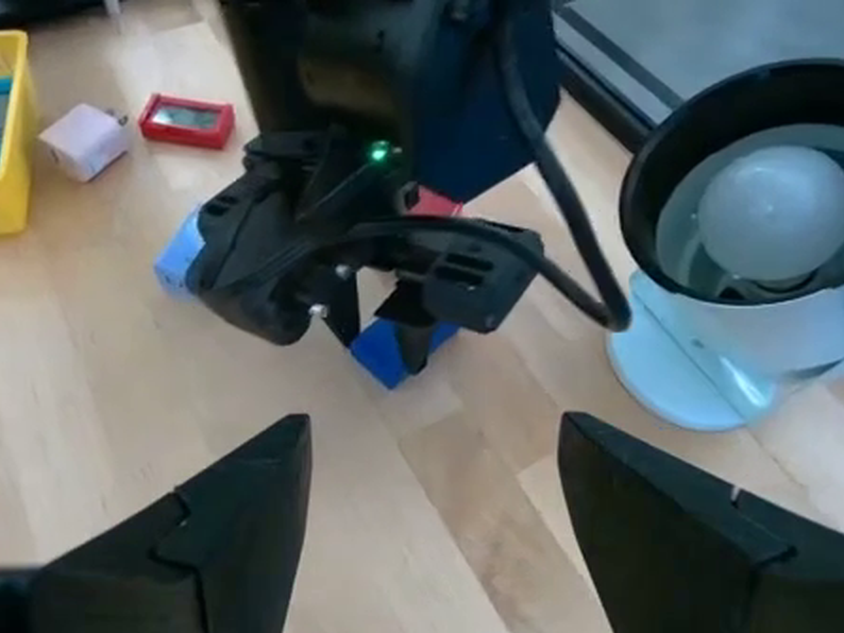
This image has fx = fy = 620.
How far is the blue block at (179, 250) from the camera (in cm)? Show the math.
Real span ≈ 5.1 cm
Opposite edges: (169, 292), (189, 213)
Span in pixels = √((189 − 169)² + (292 − 213)²) = 81 px
Distance = focal length × real span ÷ span in pixels = 620 × 5.1 ÷ 81 = 39.0 cm
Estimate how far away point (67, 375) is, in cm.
35.3
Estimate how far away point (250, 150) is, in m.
0.261
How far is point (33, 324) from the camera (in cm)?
36.9
